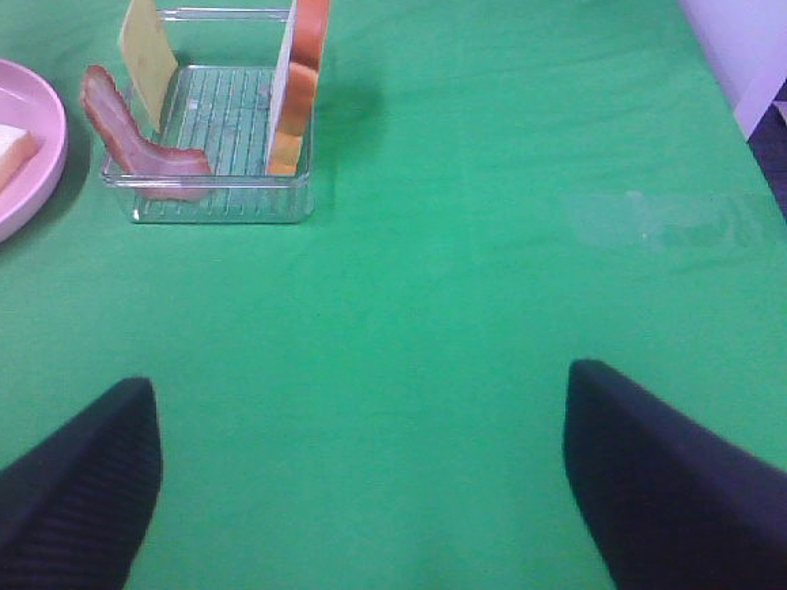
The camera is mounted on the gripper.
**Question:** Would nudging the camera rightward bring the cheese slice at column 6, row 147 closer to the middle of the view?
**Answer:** No

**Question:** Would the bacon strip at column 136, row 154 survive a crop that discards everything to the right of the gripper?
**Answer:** Yes

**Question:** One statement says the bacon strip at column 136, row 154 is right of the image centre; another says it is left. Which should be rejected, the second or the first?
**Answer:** The first

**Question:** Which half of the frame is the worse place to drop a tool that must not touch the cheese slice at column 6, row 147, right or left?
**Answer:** Left

